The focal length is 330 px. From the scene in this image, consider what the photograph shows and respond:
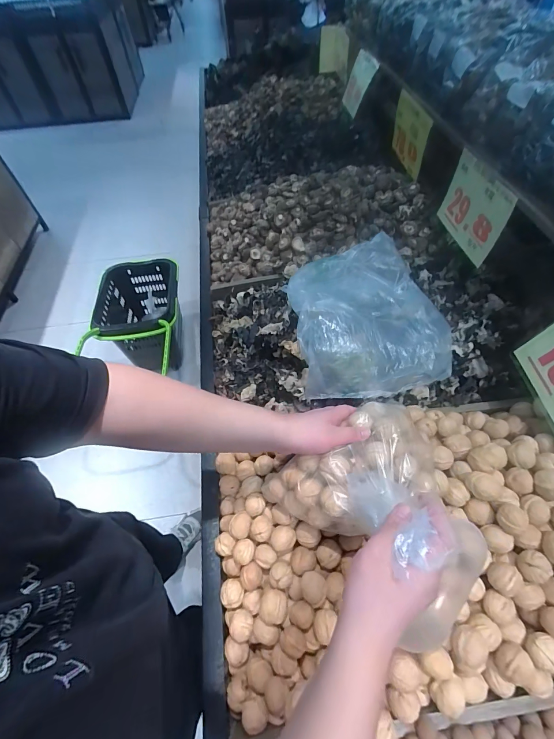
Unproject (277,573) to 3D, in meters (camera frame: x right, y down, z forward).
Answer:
(0.001, 0.289, 0.460)

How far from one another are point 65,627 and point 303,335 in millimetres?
444

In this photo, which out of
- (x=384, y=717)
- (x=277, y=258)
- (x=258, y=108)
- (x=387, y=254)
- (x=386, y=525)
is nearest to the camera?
(x=386, y=525)

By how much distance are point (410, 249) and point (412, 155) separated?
28.7 cm

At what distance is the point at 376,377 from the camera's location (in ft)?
1.718

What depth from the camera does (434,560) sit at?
11.22 inches

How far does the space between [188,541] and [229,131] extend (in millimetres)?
1664

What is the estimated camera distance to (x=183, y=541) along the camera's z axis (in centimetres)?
124.1

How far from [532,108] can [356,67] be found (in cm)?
93.6

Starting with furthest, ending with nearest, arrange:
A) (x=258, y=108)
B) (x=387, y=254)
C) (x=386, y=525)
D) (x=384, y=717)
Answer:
(x=258, y=108) > (x=387, y=254) > (x=384, y=717) > (x=386, y=525)

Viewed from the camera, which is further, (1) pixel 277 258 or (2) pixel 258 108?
(2) pixel 258 108

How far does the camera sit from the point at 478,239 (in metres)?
0.689

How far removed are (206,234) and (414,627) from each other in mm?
1014

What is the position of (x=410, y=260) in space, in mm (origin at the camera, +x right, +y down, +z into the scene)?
(346, -283, 845)

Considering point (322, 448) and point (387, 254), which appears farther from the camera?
point (387, 254)

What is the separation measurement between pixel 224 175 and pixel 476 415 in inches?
43.56

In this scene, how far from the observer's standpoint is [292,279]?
2.096 ft

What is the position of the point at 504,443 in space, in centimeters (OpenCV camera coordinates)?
(35.6, 11.6, 50.9)

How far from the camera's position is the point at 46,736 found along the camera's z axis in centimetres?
18.2

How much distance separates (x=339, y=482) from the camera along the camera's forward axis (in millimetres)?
435

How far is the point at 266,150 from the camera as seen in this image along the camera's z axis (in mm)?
1106

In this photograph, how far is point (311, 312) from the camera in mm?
547

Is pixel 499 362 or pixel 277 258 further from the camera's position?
pixel 277 258
